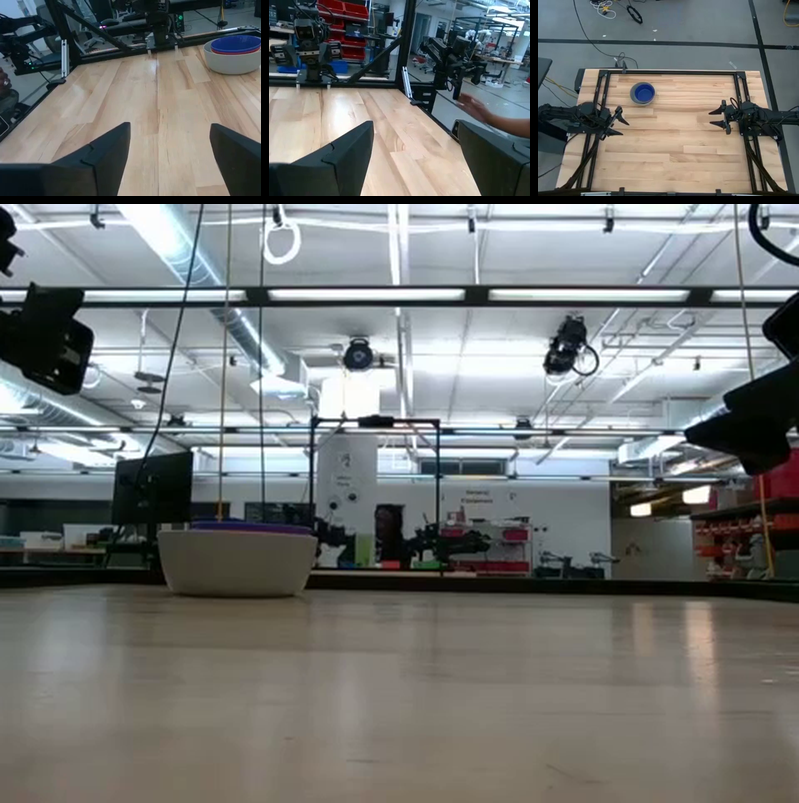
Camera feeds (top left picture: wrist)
Operator: How much lateral travel brings the tool tip in line with the grey bowl near (236, 60)?
Robot: 174 millimetres to the right
Operator: Please estimate how far the grey bowl near (236, 60) lies ahead of the gripper tips along its pointing axis.
Robot: 325 millimetres
